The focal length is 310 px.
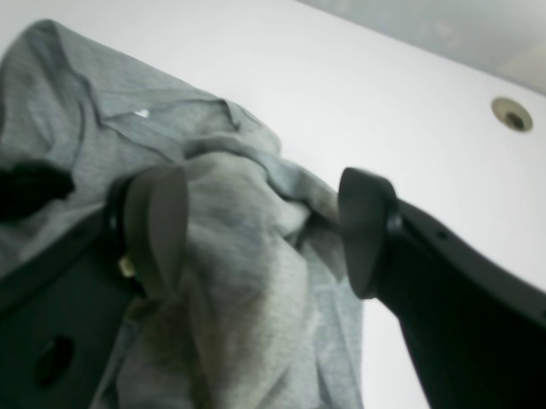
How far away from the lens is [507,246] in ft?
1.18

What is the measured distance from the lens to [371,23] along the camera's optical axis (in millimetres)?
511

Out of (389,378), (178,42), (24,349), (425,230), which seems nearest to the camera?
(24,349)

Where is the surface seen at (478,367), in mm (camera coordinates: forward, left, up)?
(62, -40, -32)

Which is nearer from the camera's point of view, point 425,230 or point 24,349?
point 24,349

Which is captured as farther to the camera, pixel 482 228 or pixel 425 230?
pixel 482 228

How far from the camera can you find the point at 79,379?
0.07 meters

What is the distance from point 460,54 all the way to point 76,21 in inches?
22.83

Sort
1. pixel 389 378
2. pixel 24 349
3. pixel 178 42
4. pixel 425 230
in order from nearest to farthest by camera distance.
pixel 24 349 → pixel 425 230 → pixel 389 378 → pixel 178 42

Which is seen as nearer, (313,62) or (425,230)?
(425,230)

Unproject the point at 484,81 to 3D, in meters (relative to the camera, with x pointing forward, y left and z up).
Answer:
(0.493, -0.326, 0.191)

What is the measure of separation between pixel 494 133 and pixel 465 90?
7.7 centimetres

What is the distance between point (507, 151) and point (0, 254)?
0.56 metres

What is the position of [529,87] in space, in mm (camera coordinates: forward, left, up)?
(572, -459, 210)

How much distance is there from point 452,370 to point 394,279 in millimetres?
24

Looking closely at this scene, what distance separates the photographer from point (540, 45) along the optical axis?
0.52 m

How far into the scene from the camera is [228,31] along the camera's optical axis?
0.39 m

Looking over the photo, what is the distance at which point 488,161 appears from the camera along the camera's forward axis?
1.354 feet

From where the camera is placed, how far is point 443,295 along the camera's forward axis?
0.07 meters

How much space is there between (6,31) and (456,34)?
0.62 m

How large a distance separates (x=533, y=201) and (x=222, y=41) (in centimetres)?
43.7

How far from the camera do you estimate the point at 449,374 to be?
68 mm

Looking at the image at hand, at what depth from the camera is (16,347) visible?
53mm
